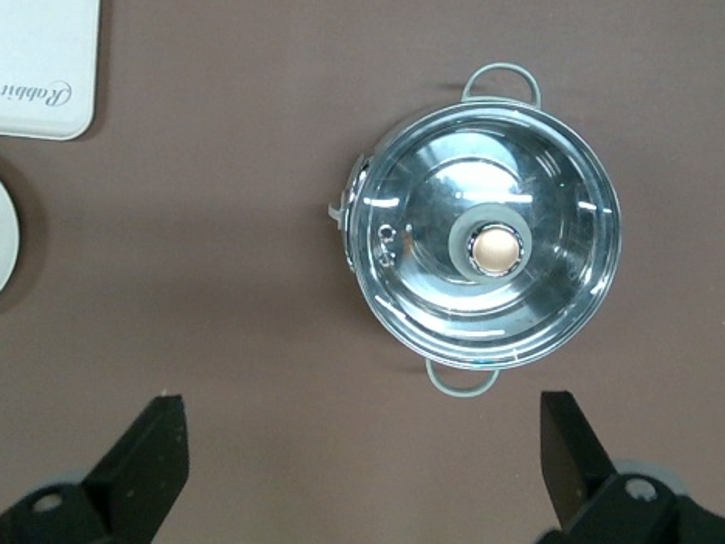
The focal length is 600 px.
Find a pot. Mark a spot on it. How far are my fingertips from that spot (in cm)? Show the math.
Where the fingertips would meet: at (363, 403), depth ≈ 16.4 cm
Pot: at (485, 250), depth ≈ 48.7 cm
Forward = object depth − fingertip depth = 48.7 − 16.4 = 32.3 cm
Right of the fingertips ≈ 7.7 cm
Down from the fingertips ≈ -0.7 cm
Straight-line distance = √(forward² + right² + down²) = √(32.3² + 7.7² + (-0.7)²) = 33.2 cm
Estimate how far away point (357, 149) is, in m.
0.66
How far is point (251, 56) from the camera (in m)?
0.64
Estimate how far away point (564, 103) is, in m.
0.66
